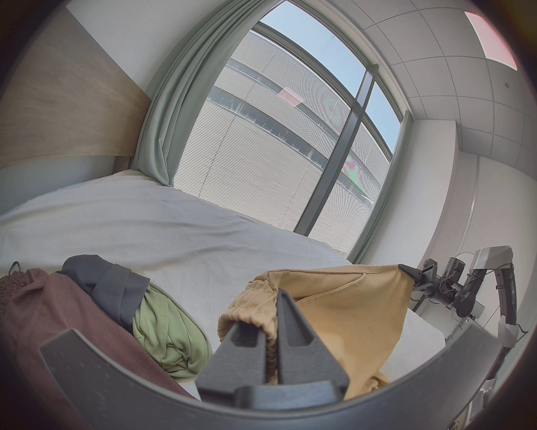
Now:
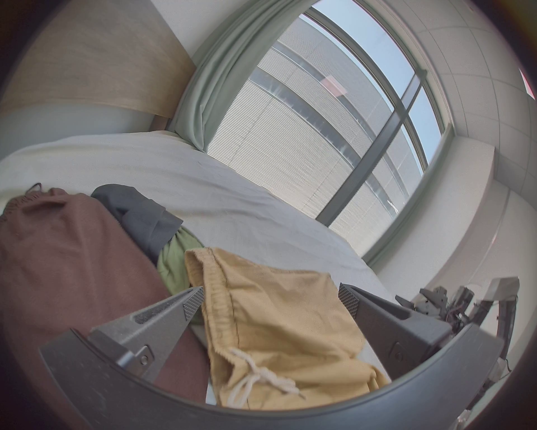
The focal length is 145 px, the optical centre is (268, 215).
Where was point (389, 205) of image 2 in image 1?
[364, 198]
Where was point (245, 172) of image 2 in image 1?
[216, 197]
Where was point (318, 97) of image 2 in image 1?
[276, 110]
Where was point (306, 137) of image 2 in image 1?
[271, 150]
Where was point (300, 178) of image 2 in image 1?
[272, 192]
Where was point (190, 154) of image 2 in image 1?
[155, 193]
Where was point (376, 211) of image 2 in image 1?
[353, 206]
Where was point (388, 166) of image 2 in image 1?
[355, 162]
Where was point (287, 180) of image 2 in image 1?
[259, 197]
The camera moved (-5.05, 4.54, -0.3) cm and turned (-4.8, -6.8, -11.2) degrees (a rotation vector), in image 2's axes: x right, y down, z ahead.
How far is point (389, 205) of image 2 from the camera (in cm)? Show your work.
Match in image 1: (364, 198)
Lens distortion: too large to triangulate
Depth by eye ~ 152.7 cm
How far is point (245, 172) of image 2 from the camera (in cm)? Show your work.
Match in image 1: (216, 197)
Lens distortion: small
Without the rotation = (216, 197) rotated by (4.8, 6.8, 11.2) degrees = (239, 177)
Parallax in x = 239 - 245 = -6 px, too small to triangulate
Depth by eye ~ 114.2 cm
